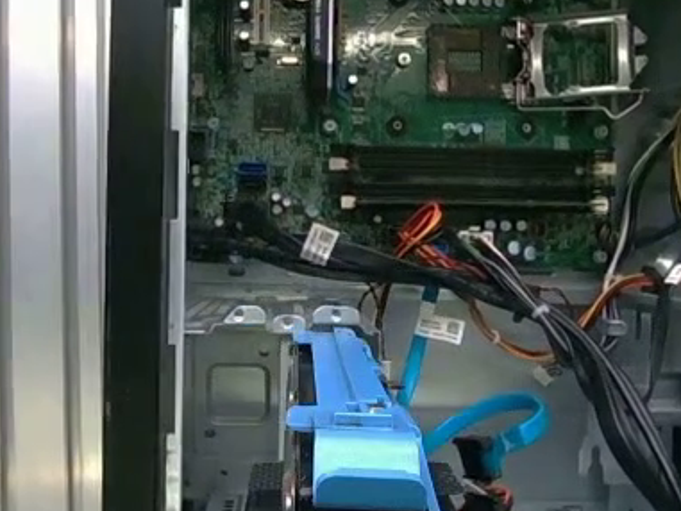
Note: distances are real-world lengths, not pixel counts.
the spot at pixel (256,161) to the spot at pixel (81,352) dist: 0.156 m.
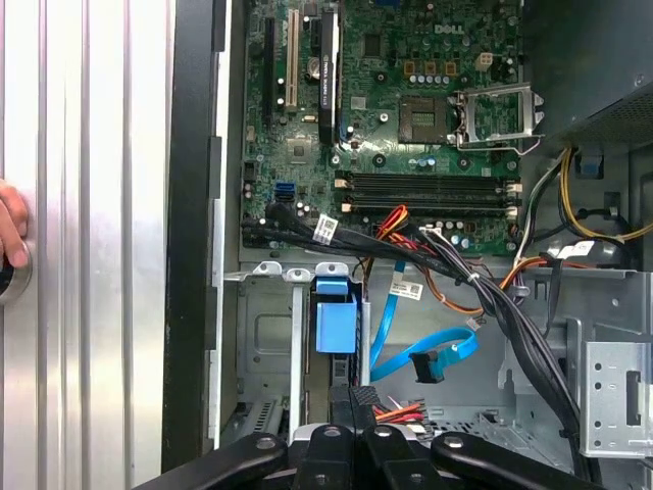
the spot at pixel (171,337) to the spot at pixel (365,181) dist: 0.216 m.
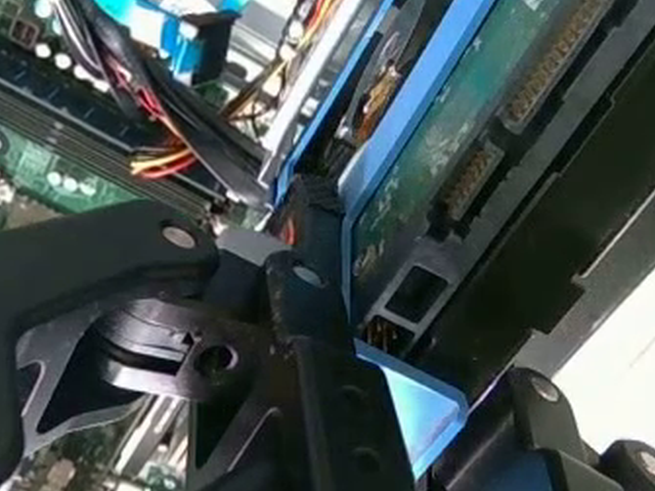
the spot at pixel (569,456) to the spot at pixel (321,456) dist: 0.049 m.
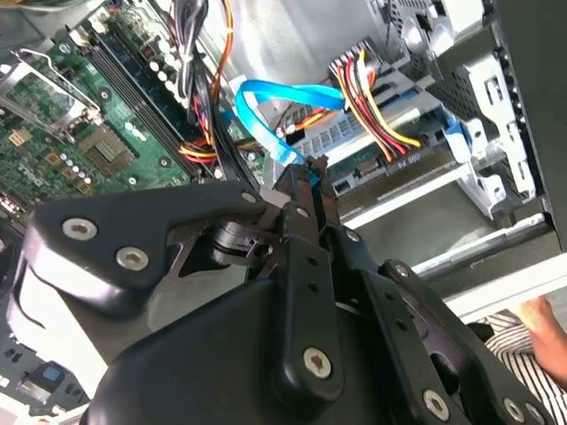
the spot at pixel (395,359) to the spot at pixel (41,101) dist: 0.352 m.
